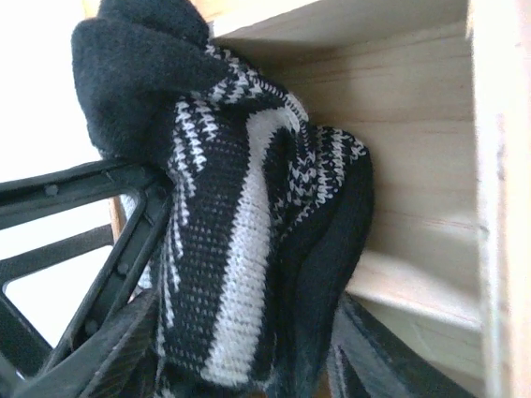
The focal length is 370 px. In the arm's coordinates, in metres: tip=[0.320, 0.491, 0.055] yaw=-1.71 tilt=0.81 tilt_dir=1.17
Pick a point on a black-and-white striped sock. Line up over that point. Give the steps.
Black-and-white striped sock: at (241, 229)
Where the gripper would land: (242, 307)
Gap right in the image: about 0.005 m
Gap up in the image: about 0.024 m
Image right, in the arm's axes = (cos(yaw), sin(yaw)) = (cos(-1.71), sin(-1.71)) = (-0.139, -0.990)
Image up, in the arm's axes = (-sin(yaw), cos(yaw)) = (0.990, -0.139)
Move = gap right * image right + gap up * image up = 0.005 * (-0.139, -0.990) + 0.024 * (0.990, -0.139) = (0.023, -0.008) m
Goal = tip + move = (0.320, 0.491) + (0.023, -0.008) = (0.343, 0.483) m
Distance to move = sqrt(0.023^2 + (-0.008)^2) = 0.024 m
Lined up already (within 0.02 m)? 0.024 >= 0.02, so no
